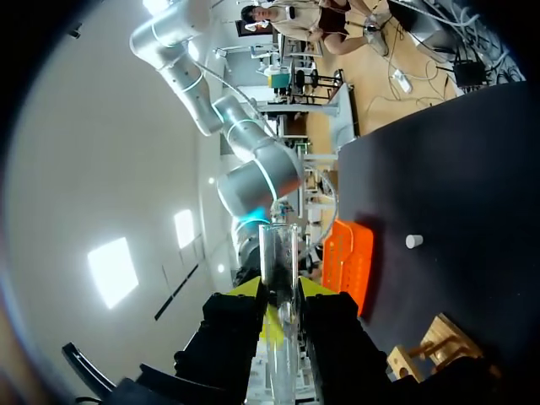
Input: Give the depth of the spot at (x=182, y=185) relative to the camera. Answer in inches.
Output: About 116.4 inches from the camera.
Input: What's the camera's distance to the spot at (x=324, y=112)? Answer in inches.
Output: That's 81.2 inches.
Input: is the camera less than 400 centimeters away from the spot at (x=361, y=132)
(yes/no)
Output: Yes.
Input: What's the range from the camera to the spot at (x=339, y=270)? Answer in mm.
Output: 523 millimeters.
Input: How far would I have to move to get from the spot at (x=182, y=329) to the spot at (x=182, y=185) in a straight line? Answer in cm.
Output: That's roughly 257.9 centimeters.
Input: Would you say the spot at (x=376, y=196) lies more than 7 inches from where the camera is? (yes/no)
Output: Yes.
